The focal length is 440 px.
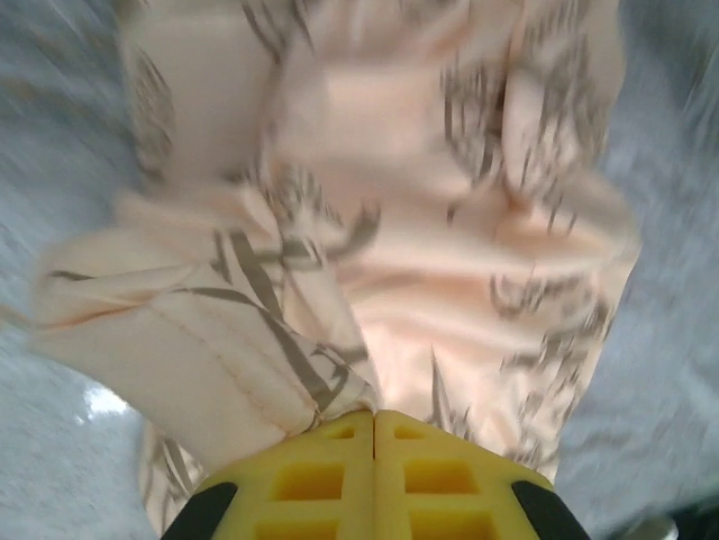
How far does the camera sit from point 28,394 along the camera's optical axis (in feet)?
0.548

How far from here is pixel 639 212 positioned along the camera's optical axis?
0.291m

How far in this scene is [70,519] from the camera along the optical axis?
0.183 m

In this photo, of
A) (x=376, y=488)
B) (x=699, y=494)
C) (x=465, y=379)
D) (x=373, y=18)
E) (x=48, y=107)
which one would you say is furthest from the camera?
(x=699, y=494)

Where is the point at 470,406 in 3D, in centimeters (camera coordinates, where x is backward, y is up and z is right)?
(-22.9, -7.1, 5.5)

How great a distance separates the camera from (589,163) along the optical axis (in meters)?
0.234

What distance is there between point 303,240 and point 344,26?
90 millimetres

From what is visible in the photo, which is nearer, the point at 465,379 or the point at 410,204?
the point at 410,204

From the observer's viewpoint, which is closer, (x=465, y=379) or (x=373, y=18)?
(x=373, y=18)

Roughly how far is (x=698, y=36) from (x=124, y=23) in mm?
329

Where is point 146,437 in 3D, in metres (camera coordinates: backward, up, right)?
(-0.188, -0.072, -0.094)

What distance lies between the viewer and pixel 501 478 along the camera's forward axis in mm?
63

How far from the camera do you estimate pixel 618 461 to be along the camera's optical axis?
1.127ft

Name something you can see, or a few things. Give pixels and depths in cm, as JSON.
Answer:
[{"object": "t-shirt", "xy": [427, 225], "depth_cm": 20.0}]

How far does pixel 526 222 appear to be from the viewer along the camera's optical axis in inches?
8.50

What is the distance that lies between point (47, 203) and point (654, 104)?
33.1cm

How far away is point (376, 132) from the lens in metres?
0.189
